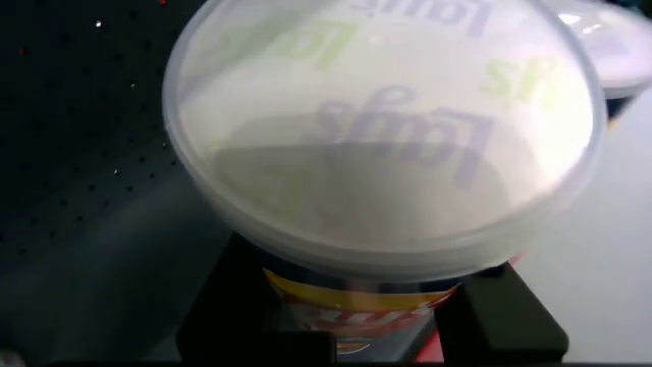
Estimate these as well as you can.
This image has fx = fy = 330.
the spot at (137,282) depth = 285 millimeters
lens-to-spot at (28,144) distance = 259 millimeters
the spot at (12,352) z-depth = 253 millimeters
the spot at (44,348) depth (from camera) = 253 millimeters
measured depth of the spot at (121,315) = 267 millimeters
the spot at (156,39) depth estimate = 286 millimeters
